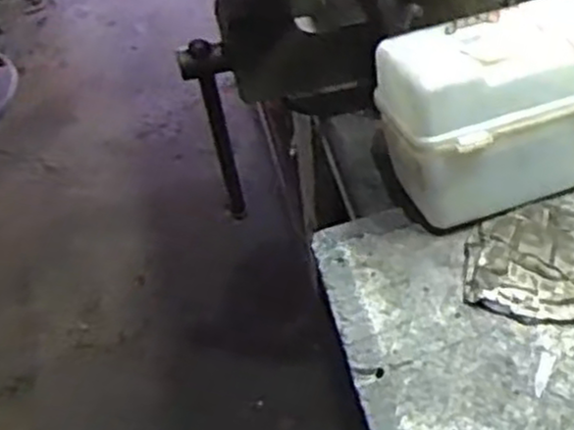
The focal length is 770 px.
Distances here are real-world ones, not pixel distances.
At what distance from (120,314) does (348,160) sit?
3.097 ft

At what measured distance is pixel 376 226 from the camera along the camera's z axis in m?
0.893

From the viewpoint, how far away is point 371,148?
1.007m

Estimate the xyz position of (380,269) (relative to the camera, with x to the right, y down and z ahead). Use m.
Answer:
(0.105, 0.060, 0.854)

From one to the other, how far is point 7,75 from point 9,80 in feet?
0.079

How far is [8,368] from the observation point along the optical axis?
1722 mm

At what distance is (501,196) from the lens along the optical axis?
0.847 m

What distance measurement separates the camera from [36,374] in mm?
1713

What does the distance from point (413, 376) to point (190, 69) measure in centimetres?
45.8

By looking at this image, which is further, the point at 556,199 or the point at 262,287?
the point at 262,287

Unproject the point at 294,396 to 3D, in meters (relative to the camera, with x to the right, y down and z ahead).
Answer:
(0.024, 0.361, 1.630)

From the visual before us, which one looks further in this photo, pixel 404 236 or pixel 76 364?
pixel 76 364

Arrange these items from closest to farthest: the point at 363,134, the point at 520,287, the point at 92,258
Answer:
the point at 520,287 < the point at 363,134 < the point at 92,258

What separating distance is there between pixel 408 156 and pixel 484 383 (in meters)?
0.243

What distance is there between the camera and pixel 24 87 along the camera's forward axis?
2.285 metres

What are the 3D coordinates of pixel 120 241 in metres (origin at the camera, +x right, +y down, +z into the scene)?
(-0.389, 0.055, 1.950)

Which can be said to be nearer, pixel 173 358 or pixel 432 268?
pixel 432 268

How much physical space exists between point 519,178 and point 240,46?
1.227 feet

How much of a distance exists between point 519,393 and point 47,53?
2.180 meters

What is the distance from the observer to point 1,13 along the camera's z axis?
246.6 cm

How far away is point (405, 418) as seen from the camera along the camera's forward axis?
747 mm

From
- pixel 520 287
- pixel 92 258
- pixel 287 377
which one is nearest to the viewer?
pixel 520 287

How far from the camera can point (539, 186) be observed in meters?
0.858
